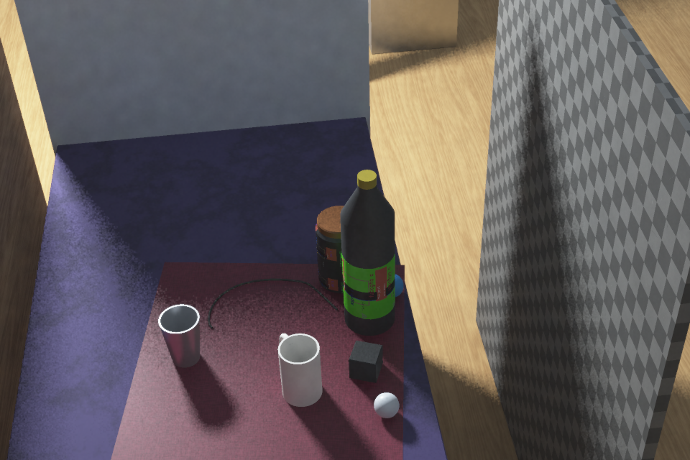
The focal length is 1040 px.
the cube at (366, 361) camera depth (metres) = 1.67
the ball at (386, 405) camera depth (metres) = 1.61
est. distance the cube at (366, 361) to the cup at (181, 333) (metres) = 0.30
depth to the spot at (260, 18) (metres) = 2.10
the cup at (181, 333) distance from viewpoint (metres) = 1.66
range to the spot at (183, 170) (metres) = 2.15
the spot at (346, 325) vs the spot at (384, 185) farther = spot at (384, 185)
